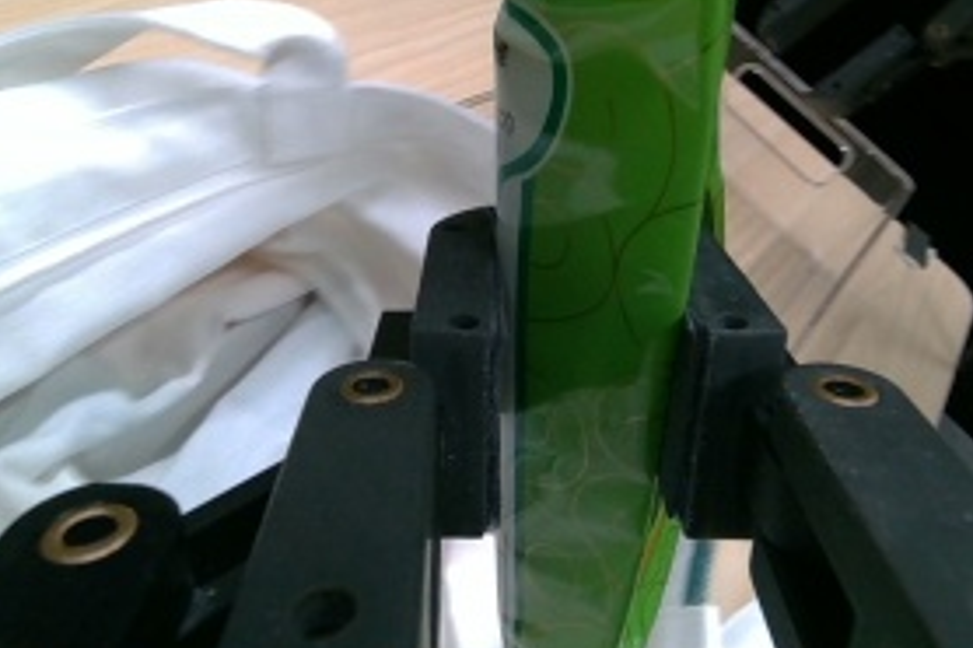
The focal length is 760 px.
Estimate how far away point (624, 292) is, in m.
0.084
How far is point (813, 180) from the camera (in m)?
0.538
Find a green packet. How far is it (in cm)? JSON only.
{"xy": [614, 15], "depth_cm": 7.1}
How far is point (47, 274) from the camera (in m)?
0.197
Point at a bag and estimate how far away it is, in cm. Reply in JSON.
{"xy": [96, 250], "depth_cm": 20.5}
